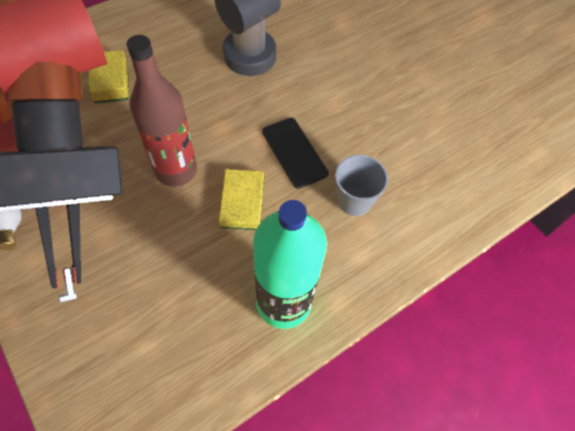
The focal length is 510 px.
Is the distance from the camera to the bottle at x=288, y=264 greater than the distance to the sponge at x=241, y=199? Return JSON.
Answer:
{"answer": false}
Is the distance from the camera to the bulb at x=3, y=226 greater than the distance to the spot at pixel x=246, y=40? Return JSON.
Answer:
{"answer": false}
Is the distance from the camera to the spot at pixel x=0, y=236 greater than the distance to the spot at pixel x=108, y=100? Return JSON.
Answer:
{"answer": false}
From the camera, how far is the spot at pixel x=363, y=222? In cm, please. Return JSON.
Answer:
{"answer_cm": 88.0}
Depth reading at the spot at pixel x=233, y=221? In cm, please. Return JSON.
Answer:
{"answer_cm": 84.4}
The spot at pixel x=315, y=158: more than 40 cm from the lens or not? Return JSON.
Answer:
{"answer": true}
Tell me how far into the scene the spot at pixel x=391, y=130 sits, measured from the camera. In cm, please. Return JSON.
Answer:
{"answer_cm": 97.3}
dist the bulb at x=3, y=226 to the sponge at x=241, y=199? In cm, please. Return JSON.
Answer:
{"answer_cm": 37.3}
